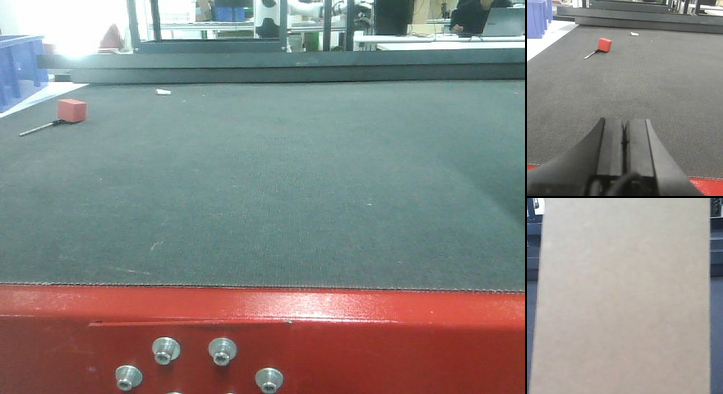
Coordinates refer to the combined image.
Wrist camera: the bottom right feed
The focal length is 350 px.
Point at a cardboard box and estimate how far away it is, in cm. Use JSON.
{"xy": [621, 306], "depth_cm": 9.1}
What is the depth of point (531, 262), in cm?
114.6
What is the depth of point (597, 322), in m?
0.091
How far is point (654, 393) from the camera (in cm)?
8.8
